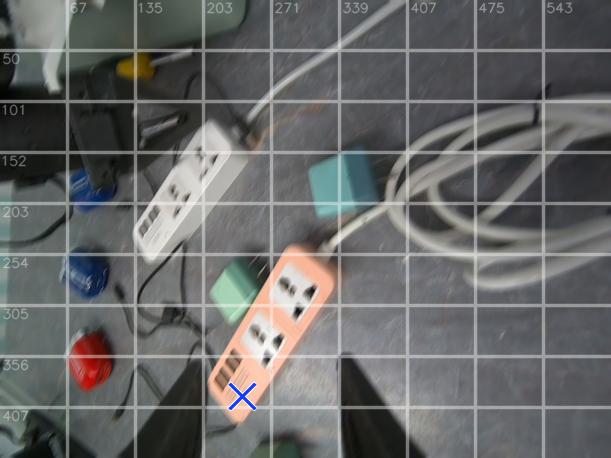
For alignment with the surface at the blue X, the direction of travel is left.
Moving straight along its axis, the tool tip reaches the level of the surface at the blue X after 8.9 cm.
